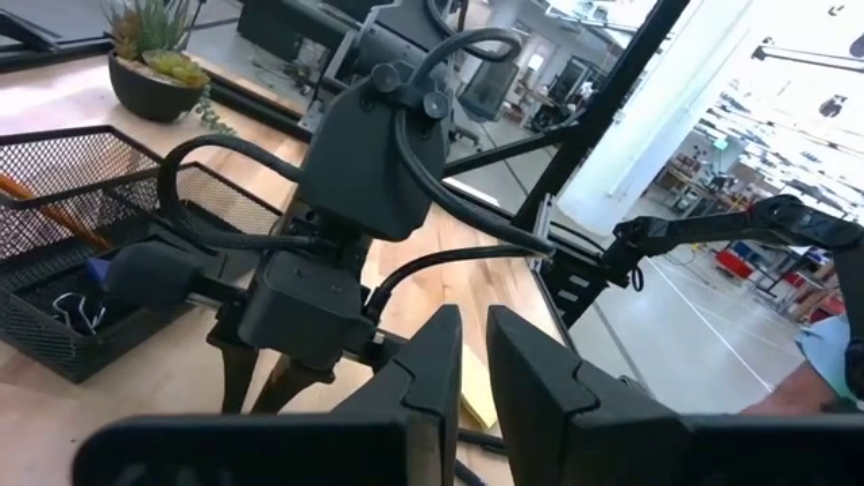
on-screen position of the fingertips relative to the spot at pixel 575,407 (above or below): above
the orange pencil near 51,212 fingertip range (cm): 34.1
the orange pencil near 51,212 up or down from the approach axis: down
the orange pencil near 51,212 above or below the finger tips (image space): above
